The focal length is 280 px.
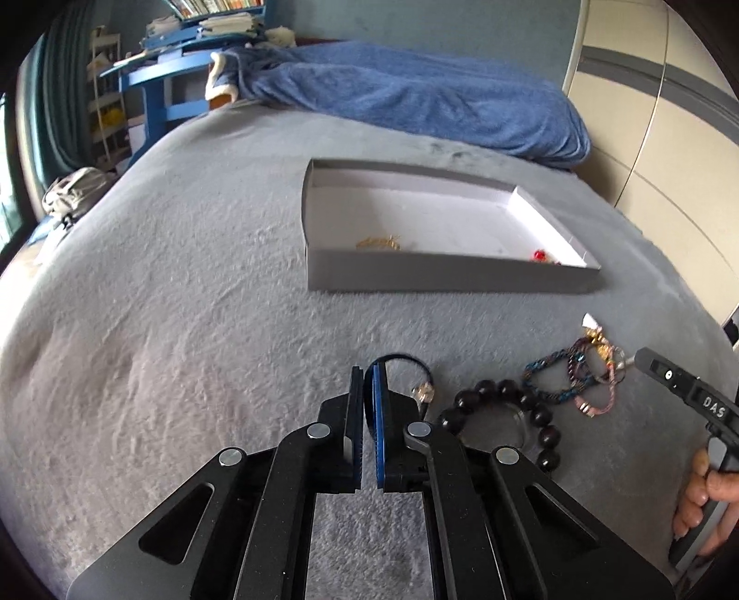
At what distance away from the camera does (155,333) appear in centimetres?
14.2

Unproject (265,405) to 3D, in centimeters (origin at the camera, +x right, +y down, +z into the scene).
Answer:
(-5.2, 5.1, 12.9)

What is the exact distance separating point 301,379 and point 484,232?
0.254 metres

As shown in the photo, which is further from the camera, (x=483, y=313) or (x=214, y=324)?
(x=483, y=313)

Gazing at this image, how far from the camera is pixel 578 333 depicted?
0.203m

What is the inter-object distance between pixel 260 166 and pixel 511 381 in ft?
1.264

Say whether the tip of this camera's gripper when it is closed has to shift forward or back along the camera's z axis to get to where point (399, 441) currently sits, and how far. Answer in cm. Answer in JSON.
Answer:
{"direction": "back", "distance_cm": 5.3}

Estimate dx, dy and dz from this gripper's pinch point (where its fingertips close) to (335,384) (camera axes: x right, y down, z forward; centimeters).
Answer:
(-1.8, 0.8, 1.5)

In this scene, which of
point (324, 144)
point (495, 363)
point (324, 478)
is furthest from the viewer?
point (324, 144)

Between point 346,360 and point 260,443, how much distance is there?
0.066 metres

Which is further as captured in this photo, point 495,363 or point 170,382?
point 495,363

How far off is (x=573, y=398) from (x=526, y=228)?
25.1cm

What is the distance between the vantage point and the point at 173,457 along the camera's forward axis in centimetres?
9.7

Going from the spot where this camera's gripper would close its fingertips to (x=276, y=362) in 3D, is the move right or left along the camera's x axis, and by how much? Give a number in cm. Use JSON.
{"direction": "left", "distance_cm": 5.1}

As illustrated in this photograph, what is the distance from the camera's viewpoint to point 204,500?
0.049 m

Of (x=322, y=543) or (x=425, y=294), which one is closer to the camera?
(x=322, y=543)

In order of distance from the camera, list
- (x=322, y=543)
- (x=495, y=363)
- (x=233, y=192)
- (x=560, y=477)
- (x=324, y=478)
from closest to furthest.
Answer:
(x=324, y=478)
(x=322, y=543)
(x=560, y=477)
(x=495, y=363)
(x=233, y=192)

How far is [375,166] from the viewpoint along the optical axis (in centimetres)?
31.3

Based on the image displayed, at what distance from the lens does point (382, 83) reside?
0.654 metres

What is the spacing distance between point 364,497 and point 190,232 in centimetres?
25.0

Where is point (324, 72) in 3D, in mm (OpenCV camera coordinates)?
(-137, -714, 653)

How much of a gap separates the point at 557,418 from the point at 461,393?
2.96 inches

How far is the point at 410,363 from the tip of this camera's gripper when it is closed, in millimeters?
41

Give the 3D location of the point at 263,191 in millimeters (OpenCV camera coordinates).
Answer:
(-119, -127, 288)

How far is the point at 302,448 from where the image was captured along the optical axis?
0.069m

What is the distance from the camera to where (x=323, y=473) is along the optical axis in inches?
2.56

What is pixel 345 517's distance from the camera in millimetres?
97
